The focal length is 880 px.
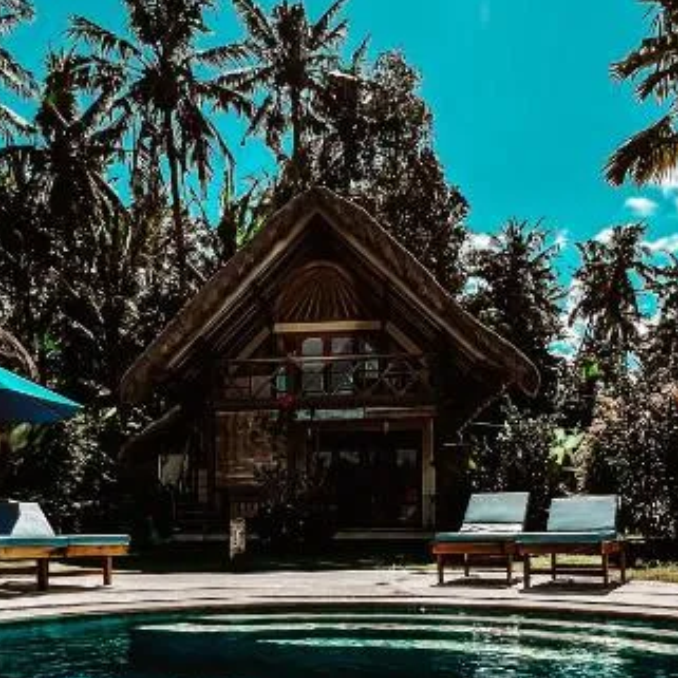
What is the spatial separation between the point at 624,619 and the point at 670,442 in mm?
7310

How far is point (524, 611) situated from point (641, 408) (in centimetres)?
795

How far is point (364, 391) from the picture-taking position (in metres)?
17.0

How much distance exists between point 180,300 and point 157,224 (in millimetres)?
5475

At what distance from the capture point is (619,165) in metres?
16.8

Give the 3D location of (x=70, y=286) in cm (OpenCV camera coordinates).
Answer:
(-778, -150, 2539)

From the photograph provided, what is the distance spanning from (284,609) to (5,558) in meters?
3.17

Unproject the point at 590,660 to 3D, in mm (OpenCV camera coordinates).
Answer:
(1960, 2508, 6759)

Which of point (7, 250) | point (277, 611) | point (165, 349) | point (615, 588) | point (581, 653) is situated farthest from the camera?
point (7, 250)

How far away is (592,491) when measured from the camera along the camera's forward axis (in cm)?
1619

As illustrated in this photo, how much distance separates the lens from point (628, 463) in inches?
586

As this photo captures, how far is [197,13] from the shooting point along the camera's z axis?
2402 cm

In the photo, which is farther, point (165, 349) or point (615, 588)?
point (165, 349)

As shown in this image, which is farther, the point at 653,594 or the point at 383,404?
the point at 383,404

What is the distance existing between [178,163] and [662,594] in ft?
62.5

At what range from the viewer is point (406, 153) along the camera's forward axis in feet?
91.0

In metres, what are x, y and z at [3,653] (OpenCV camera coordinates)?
(-2.69, 2.51, 6.71)

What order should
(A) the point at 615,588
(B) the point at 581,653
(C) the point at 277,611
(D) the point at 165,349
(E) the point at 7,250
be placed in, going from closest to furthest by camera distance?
(B) the point at 581,653 → (C) the point at 277,611 → (A) the point at 615,588 → (D) the point at 165,349 → (E) the point at 7,250

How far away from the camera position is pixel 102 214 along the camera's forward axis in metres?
25.6

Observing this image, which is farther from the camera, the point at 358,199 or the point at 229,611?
the point at 358,199

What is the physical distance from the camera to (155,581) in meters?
10.5

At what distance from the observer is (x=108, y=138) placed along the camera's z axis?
25.3 metres

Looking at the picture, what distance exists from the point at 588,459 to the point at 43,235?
16.7 m
